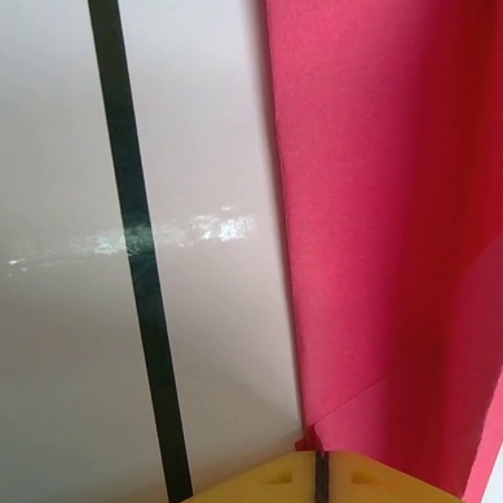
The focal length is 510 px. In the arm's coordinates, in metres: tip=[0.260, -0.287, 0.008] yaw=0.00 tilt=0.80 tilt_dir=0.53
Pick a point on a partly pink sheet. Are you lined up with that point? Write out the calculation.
Partly pink sheet: pixel (413, 83)
Spot straight below the gripper: (312, 471)
Error right in the picture ≈ 0.020 m
Error up in the picture ≈ 0.073 m
Picture right, in the arm's axes = (cos(yaw), sin(yaw)) = (cos(0.00), sin(0.00)) = (1.000, 0.000)
Picture up, in the arm's axes = (-sin(yaw), cos(yaw)) = (0.000, 1.000)
Move = error right * picture right + error up * picture up = 0.020 * (1.000, 0.000) + 0.073 * (0.000, 1.000) = (0.020, 0.073) m
Target = tip + move = (0.260, -0.287) + (0.020, 0.073) = (0.280, -0.214) m
Length of the move = sqrt(0.020^2 + 0.073^2) = 0.076 m
Lined up (within 0.02 m)? 0.076 >= 0.02, so no
